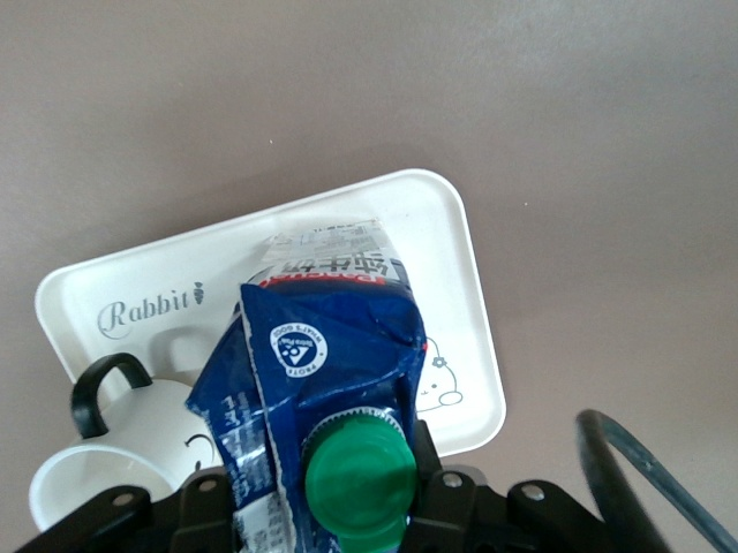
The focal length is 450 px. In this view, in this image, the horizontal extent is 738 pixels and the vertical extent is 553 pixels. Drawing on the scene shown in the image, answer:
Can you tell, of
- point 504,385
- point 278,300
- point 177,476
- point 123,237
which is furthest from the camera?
point 504,385

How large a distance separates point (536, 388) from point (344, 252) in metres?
0.224

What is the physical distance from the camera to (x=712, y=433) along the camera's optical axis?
0.358 metres

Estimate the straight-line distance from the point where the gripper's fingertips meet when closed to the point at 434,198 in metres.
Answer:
0.182

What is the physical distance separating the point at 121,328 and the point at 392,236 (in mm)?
208

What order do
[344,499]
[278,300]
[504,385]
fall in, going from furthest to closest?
[504,385]
[278,300]
[344,499]

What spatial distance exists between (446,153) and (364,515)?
0.765 ft

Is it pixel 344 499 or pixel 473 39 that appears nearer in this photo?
pixel 344 499

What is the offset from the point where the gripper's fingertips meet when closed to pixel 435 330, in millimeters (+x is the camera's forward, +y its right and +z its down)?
(163, 57, -22)

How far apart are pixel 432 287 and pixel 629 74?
0.183 meters

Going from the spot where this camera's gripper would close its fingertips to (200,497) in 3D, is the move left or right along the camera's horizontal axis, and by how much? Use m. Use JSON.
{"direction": "left", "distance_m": 0.032}

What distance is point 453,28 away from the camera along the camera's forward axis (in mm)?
270

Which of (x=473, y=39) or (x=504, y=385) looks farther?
(x=504, y=385)

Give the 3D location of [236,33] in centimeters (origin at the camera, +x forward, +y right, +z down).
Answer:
(27.1, -8.2, -15.0)

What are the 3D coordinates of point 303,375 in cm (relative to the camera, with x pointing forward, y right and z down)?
(12.3, -1.9, 2.7)

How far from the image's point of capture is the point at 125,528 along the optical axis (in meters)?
0.099

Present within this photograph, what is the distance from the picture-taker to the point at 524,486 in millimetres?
111

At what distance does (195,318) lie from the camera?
0.322 m

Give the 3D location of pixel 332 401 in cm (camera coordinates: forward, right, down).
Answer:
(12.0, -1.0, 3.3)

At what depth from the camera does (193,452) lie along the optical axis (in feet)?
0.954

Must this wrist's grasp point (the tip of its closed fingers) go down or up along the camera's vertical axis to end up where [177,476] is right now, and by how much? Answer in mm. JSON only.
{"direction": "down", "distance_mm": 60}

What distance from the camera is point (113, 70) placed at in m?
0.277

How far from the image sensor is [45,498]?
25.7 centimetres

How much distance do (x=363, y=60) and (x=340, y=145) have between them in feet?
0.175

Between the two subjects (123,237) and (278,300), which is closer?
(278,300)

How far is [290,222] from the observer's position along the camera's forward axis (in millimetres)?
302

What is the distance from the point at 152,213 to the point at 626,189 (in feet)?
1.059
